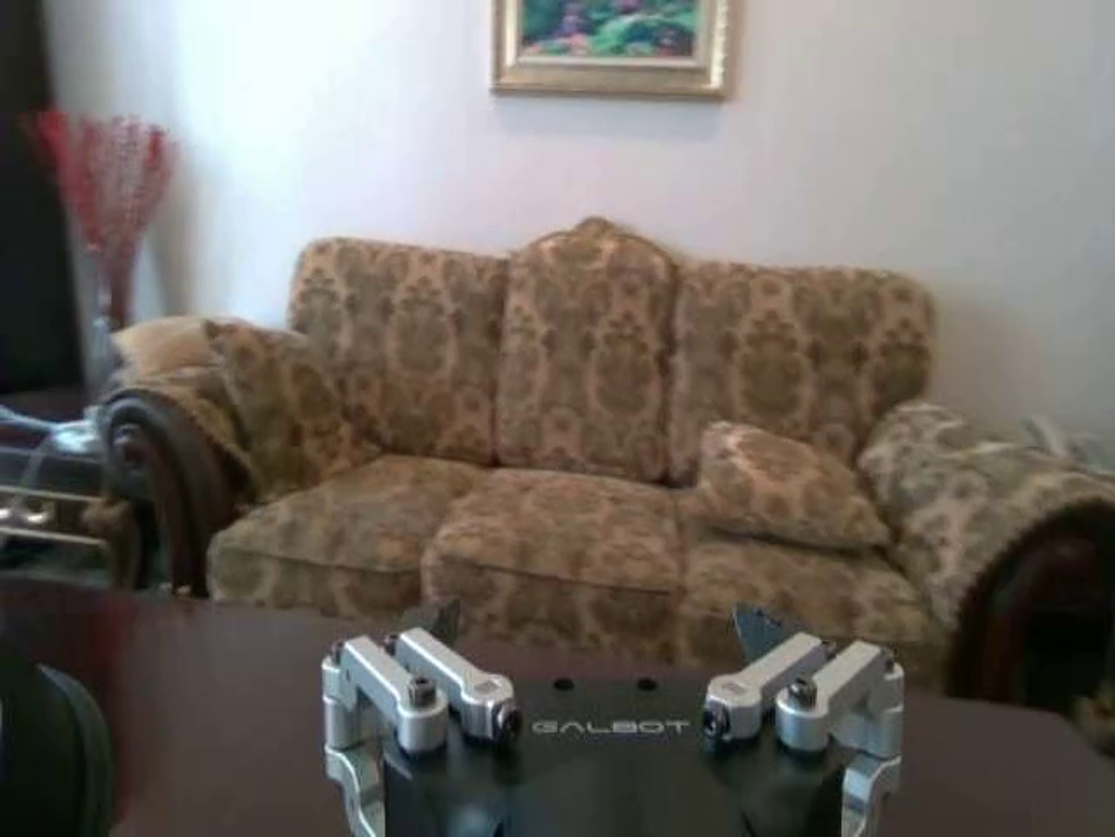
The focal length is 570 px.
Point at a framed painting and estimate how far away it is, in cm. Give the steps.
Location: (605, 47)
Endpoints: (493, 48), (727, 48)
Span in pixels = 727 - 493 = 234 px
Real span ~ 78.3 cm
Distance from the camera = focal length * real span / span in pixels = 570 * 78.3 / 234 = 190.7 cm
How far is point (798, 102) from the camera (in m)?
1.85
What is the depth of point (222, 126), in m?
2.13
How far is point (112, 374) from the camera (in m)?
2.04
